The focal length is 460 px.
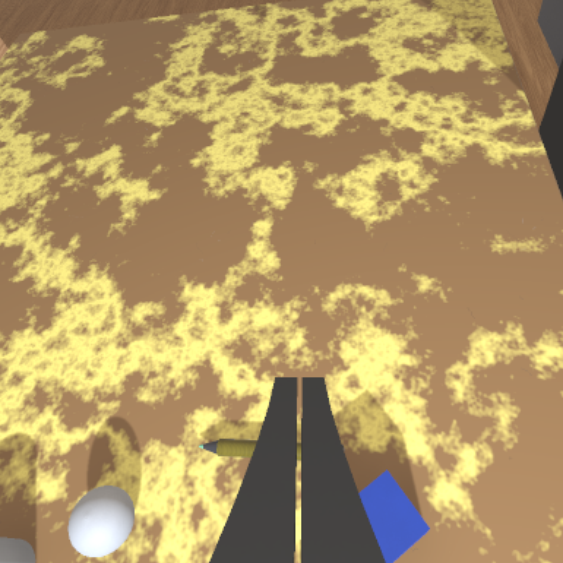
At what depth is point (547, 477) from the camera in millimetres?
325

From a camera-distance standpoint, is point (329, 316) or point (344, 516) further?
point (329, 316)

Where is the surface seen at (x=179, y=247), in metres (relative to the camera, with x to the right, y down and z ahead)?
(-0.108, -0.036, 0.491)

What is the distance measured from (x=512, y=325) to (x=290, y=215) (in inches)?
9.27

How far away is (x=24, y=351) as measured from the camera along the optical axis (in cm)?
46.0

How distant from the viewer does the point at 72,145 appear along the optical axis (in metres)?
0.616

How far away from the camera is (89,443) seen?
1.317 feet

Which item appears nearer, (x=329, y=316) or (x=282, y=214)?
(x=329, y=316)

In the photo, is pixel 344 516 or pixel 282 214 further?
pixel 282 214

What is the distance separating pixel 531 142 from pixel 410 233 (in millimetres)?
179

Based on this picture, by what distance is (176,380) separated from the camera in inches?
16.33

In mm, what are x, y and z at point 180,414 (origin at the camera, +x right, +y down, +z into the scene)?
(-83, 108, 399)

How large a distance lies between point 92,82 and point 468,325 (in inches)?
25.05

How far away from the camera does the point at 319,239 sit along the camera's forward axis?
463 mm

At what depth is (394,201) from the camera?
46.9cm

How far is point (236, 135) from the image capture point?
567 mm

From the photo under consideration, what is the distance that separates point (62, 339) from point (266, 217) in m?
0.232
